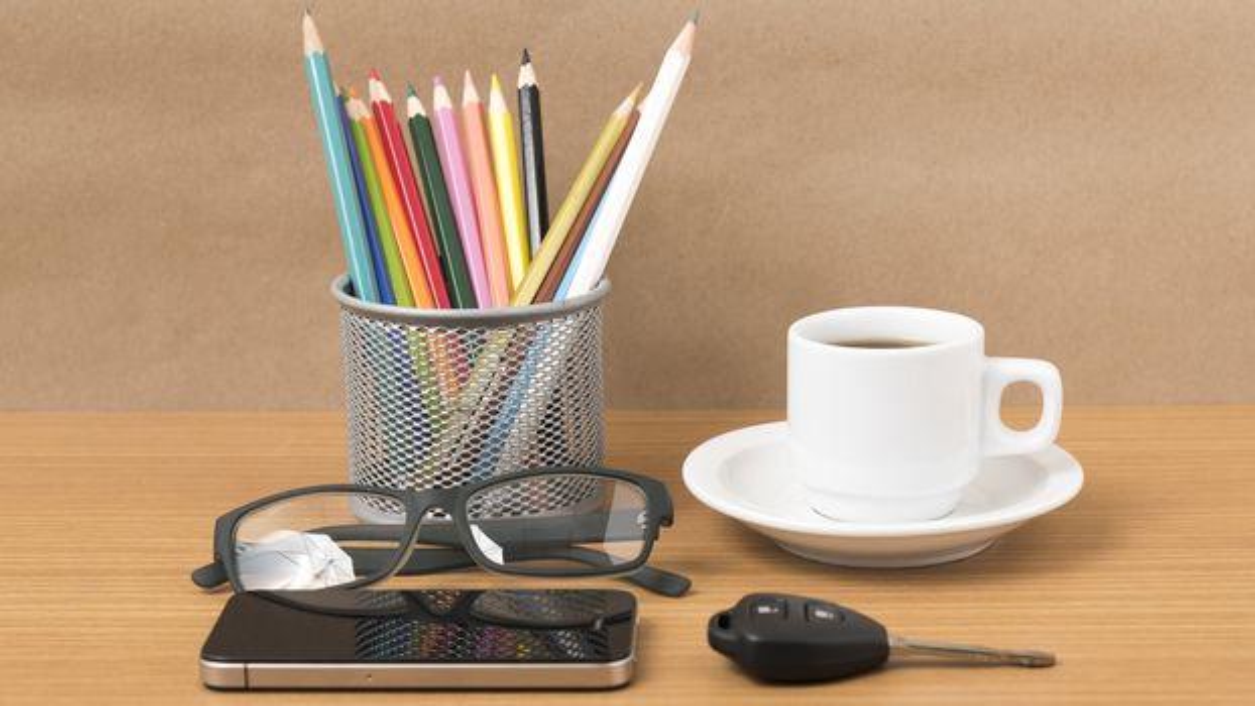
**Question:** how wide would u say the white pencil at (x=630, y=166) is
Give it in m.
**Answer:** 0.008 metres

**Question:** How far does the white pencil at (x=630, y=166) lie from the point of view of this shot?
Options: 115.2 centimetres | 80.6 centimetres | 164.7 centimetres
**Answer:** 80.6 centimetres

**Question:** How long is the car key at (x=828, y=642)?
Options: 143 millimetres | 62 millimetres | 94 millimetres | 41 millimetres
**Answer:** 94 millimetres

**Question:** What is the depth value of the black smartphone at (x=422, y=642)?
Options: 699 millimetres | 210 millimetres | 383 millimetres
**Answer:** 699 millimetres

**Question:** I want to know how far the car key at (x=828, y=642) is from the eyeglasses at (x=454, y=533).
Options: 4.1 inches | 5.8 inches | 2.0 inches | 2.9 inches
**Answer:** 5.8 inches

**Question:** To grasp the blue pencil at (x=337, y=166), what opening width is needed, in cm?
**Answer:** 0.6 centimetres

